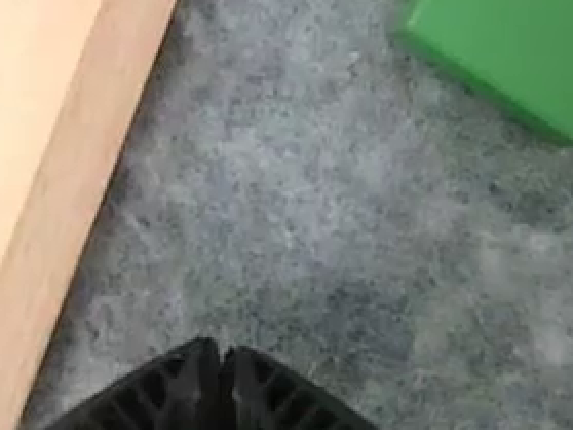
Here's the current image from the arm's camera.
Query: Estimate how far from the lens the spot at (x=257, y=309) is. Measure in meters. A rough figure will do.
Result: 0.15 m.
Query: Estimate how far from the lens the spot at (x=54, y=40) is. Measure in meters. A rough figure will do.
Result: 0.14 m.
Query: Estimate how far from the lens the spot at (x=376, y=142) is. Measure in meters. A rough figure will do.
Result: 0.15 m.
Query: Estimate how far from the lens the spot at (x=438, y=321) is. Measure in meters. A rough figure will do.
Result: 0.15 m.
